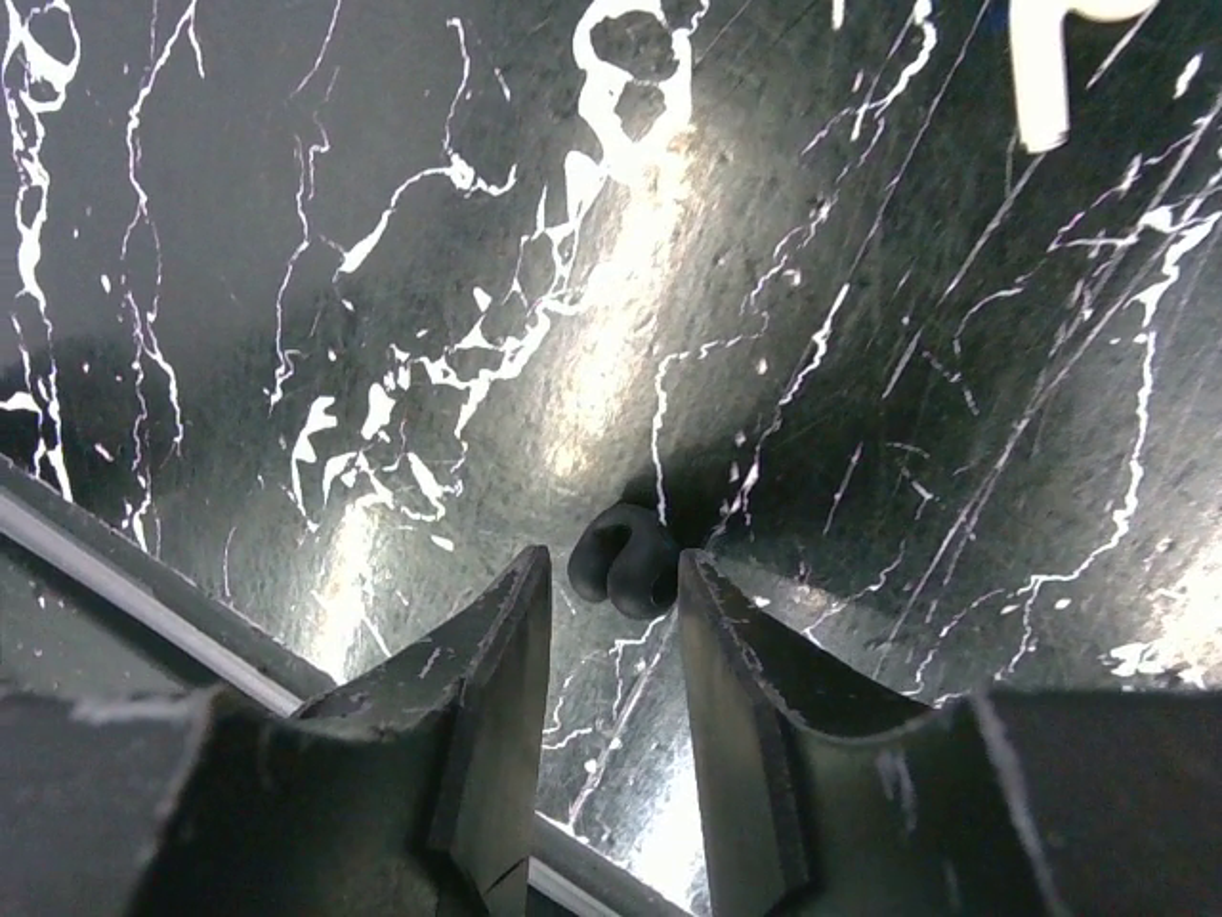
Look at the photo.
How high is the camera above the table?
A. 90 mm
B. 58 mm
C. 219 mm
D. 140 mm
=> D. 140 mm
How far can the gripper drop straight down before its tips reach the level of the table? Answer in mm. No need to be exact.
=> 17 mm
